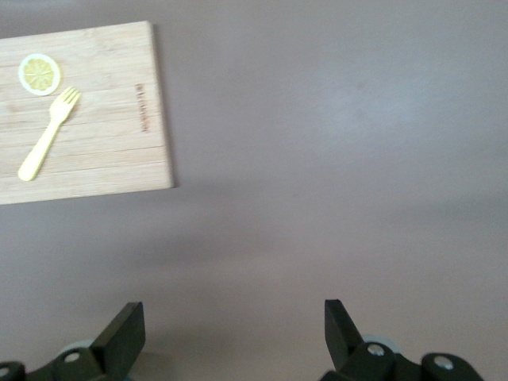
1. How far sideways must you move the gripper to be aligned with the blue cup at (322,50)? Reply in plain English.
There isn't a blue cup in this view.
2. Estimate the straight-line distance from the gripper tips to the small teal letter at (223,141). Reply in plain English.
I don't see any small teal letter in this image.
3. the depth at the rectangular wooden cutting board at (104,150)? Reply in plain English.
About 44.6 centimeters from the camera.
